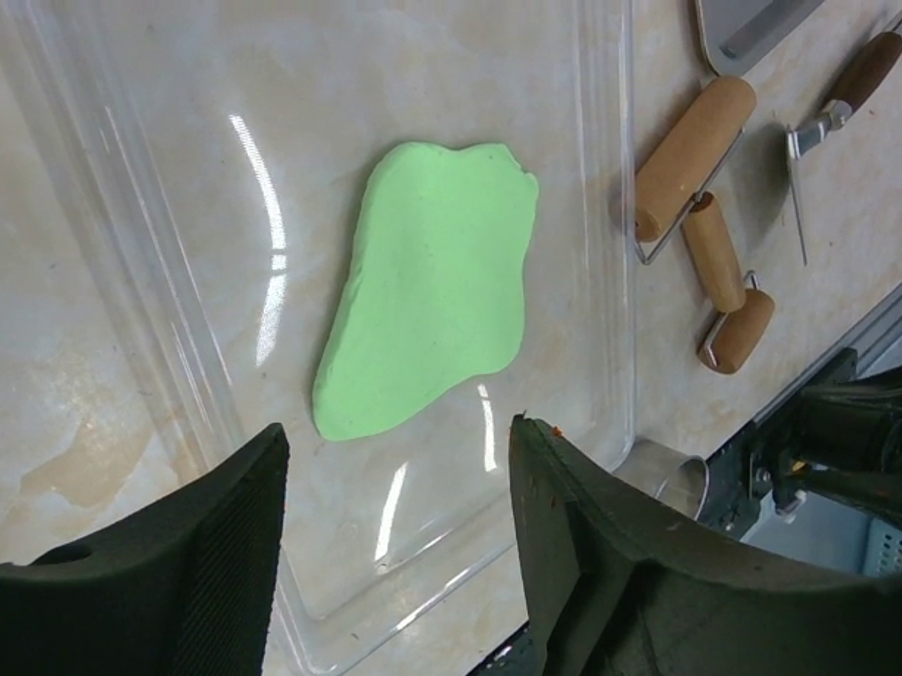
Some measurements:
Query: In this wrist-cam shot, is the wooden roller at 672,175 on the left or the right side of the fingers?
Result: right
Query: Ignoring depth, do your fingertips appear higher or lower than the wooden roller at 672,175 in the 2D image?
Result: lower
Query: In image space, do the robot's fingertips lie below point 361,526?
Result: no
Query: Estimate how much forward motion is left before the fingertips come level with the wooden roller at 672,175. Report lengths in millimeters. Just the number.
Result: 209
